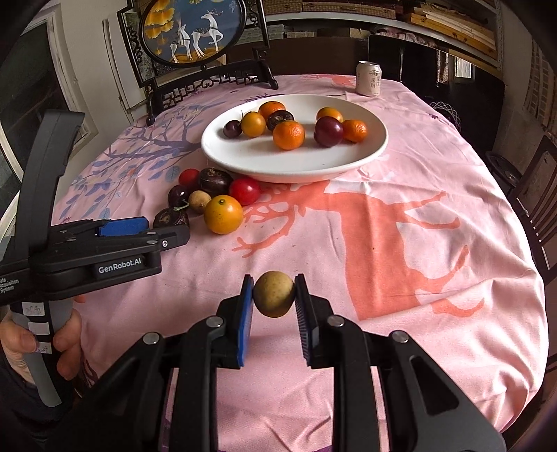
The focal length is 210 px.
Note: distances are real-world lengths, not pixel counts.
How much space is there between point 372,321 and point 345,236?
83mm

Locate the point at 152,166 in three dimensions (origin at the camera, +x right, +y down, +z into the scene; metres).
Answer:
(-0.208, -0.103, 0.309)

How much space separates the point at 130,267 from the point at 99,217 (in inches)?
9.37

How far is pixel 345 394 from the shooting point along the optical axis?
41 millimetres

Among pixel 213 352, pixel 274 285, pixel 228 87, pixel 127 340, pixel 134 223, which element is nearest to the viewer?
pixel 213 352

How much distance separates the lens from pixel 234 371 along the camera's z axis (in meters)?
0.116

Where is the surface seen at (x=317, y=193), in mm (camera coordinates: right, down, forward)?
(44, -35, 221)

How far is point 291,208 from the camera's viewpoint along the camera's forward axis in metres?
0.212

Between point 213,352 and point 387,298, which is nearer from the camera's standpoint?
point 213,352

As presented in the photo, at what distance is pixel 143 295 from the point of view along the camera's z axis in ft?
0.534

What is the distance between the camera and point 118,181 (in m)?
0.303

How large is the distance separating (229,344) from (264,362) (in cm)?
6.9

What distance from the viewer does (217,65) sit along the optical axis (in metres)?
1.016

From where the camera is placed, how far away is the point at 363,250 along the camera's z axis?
0.170 meters

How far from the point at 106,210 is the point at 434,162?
19.29 inches

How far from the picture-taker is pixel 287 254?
18.0 cm

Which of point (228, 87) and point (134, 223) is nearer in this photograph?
point (134, 223)
